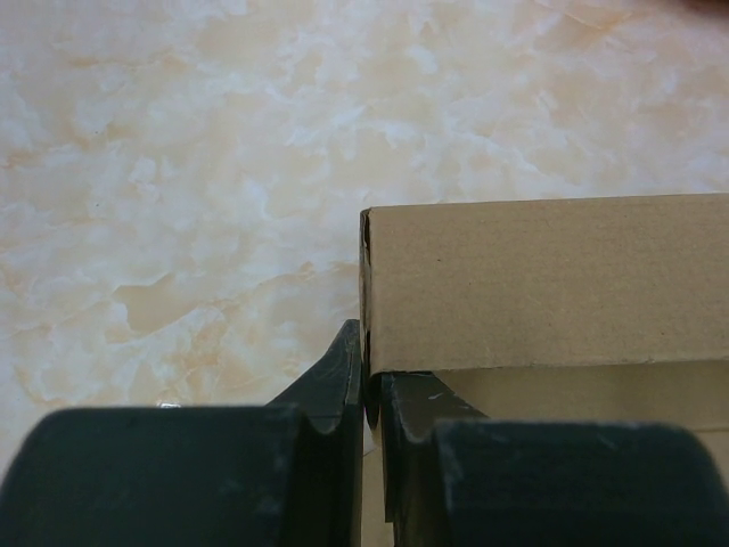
distance camera to the spot at pixel (123, 361): 8 in
straight-line distance the spot at pixel (254, 163) to the spot at pixel (137, 201): 3 in
the spot at pixel (254, 163) range from camera: 10 in
Euclidean distance the spot at pixel (235, 130) to the spot at pixel (444, 133): 5 in
the spot at pixel (444, 133) range from camera: 10 in
estimated depth of the spot at pixel (702, 143): 10 in
the spot at pixel (137, 201) distance from viewpoint: 10 in
